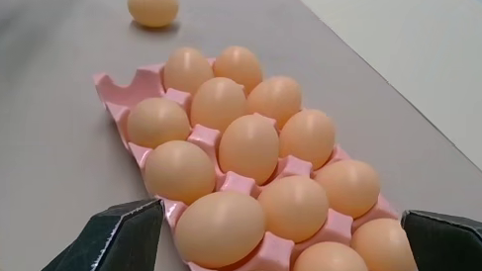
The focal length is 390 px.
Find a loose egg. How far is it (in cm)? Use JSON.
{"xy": [153, 4], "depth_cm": 37.1}
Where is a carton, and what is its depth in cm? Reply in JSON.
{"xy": [114, 88], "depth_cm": 28.6}
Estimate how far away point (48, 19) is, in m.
0.38
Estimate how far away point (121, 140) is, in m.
0.29
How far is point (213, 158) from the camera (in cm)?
25.5
